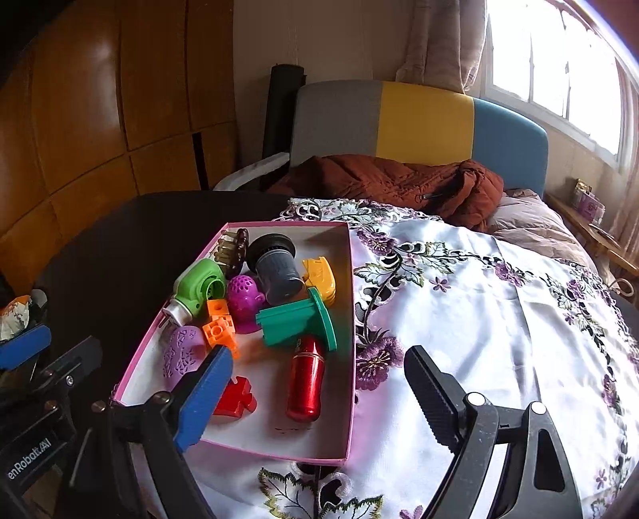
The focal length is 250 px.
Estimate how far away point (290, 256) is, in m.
0.26
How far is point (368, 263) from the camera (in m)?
0.32
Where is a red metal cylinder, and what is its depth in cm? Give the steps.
Pixel: (307, 370)
Opposite edges: (290, 376), (322, 380)
Size in pixels = sqrt((322 - 290)^2 + (380 - 376)^2) = 32 px
Actual size ≈ 2.4 cm
Depth = focal length * actual size / size in pixels = 250 * 2.4 / 32 = 18.8 cm
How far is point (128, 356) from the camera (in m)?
0.20
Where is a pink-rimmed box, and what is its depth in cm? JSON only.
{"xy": [264, 431], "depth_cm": 15.5}
